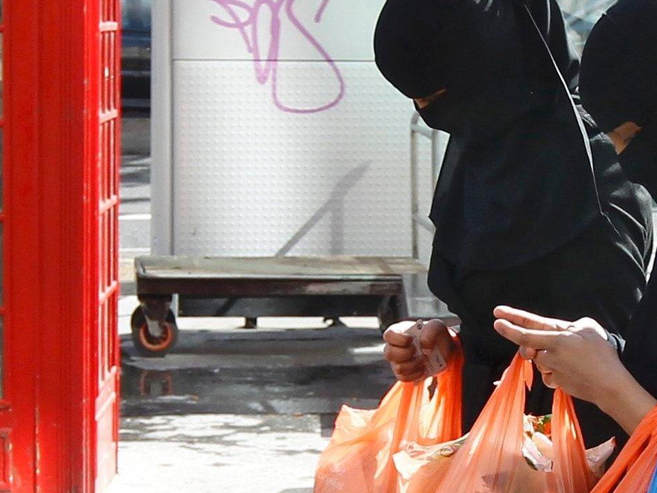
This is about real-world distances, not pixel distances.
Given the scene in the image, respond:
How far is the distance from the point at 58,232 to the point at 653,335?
19.5 ft

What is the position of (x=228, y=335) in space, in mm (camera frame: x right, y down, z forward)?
(-510, 453, 17925)

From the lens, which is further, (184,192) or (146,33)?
(146,33)

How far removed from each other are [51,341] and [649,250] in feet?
13.4

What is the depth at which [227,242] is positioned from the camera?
16335 millimetres

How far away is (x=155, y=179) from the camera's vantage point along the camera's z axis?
53.0ft

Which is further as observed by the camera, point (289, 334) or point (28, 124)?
point (289, 334)

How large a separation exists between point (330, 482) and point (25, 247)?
420 cm

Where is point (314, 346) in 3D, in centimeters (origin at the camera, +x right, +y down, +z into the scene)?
(-7, 49, 1728)

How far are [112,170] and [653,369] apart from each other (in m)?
6.98

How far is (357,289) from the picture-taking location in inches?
605

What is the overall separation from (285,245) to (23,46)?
6.23m

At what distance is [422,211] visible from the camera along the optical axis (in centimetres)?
1614

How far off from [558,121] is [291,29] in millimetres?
9516

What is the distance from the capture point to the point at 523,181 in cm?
639

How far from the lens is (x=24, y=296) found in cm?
1040

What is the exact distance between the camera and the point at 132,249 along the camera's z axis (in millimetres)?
22953

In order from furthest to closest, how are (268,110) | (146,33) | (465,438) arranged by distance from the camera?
(146,33) → (268,110) → (465,438)

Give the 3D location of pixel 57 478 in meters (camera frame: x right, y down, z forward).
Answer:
(-0.82, 0.70, 10.56)

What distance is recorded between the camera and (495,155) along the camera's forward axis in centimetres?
658

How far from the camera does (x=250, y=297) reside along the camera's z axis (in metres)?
15.9

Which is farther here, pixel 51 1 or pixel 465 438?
pixel 51 1

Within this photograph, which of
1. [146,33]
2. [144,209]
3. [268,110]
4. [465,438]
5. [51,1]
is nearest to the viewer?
[465,438]
